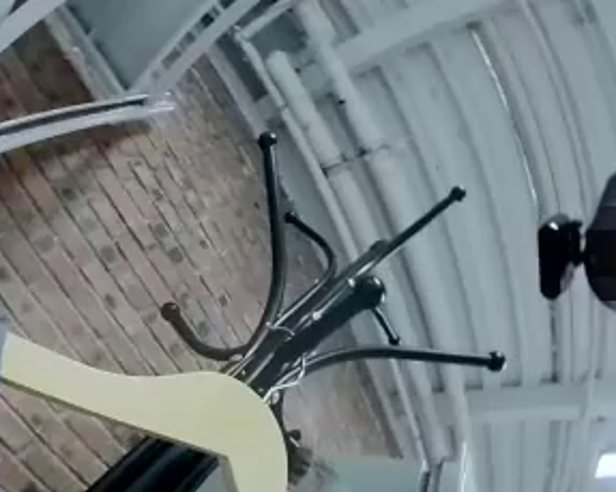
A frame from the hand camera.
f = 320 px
### The spot at pixel 413,218 or the spot at pixel 48,233, which one's closer?
[A] the spot at pixel 48,233
[B] the spot at pixel 413,218
[A] the spot at pixel 48,233

### Report the point-to-point distance between the spot at pixel 95,243 and the spot at pixel 48,233.
[A] 11 cm
[B] 24 cm
[A] 11 cm

### Please report the distance between the lens and the spot at pixel 417,175.
[A] 319 cm
[B] 45 cm
[C] 87 cm
[D] 166 cm
[D] 166 cm

